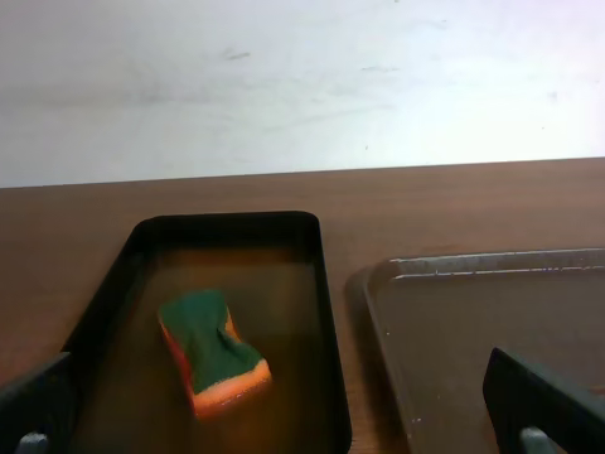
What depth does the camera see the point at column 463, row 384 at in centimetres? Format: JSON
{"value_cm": 29}
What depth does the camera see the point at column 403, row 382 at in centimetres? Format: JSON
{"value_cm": 29}
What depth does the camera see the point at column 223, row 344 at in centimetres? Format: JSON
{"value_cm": 29}
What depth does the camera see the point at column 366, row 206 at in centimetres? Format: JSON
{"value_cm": 53}
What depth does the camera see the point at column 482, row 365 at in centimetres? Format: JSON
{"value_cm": 30}
